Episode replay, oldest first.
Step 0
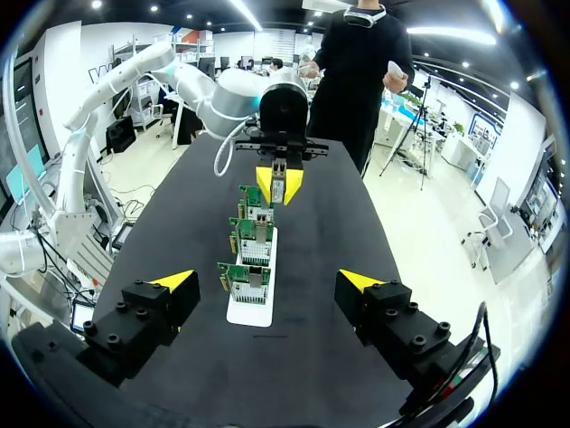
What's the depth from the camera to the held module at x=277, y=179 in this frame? Its depth is about 20.2 cm.
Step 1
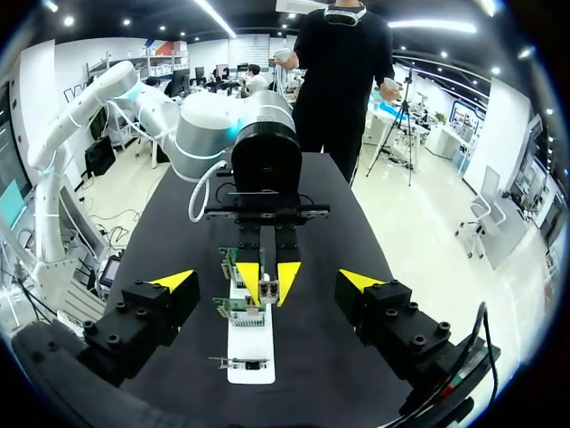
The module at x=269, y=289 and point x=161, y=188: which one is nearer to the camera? The module at x=269, y=289 is in front.
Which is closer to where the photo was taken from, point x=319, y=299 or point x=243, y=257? Point x=243, y=257 is closer.
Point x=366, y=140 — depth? Maybe 294.5 cm.
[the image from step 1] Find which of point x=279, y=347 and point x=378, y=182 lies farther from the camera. Point x=378, y=182 is farther.
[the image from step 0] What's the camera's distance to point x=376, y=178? It's about 213.3 cm away.
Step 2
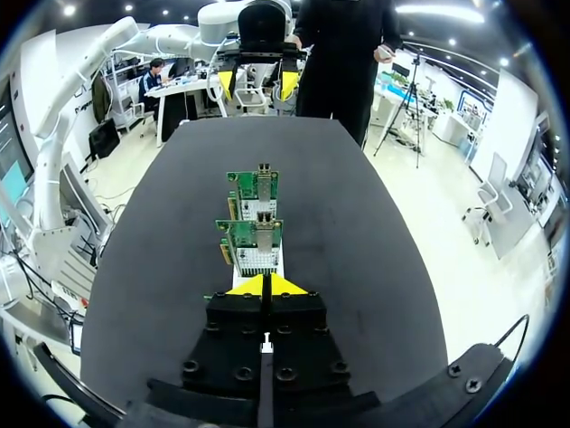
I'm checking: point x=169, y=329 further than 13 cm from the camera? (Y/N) Y.
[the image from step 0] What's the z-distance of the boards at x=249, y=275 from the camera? Around 22.0 cm.
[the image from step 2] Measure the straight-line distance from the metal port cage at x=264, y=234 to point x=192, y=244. About 20.3 cm, straight-line.
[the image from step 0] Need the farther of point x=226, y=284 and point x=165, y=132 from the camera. My answer is point x=165, y=132.
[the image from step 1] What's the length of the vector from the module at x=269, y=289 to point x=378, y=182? Approximately 235.0 cm.
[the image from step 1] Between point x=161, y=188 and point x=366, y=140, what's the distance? The distance is about 324.3 cm.
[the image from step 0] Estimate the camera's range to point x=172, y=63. It's 38.4 cm away.
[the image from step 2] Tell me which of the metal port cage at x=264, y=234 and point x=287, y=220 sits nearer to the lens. Closer: the metal port cage at x=264, y=234
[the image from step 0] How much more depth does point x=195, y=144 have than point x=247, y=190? That's about 39.2 cm.
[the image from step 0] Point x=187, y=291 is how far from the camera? The depth is 8.7 cm.
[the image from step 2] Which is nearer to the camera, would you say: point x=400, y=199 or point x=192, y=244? Point x=192, y=244 is nearer.
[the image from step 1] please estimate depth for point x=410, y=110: Close to 219.2 cm.
